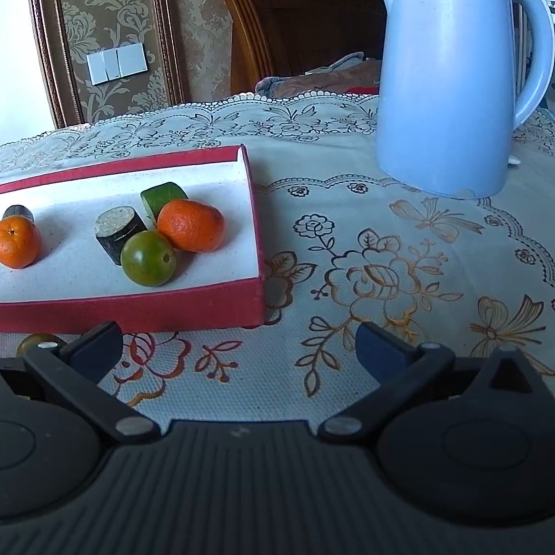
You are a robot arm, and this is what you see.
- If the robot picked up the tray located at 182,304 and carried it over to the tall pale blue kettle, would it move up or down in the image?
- Up
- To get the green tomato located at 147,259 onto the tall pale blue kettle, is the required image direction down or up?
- Up
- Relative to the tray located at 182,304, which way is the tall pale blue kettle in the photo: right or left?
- Right
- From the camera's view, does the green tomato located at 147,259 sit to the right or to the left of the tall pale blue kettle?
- Left
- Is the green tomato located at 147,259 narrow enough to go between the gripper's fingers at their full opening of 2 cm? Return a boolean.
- False
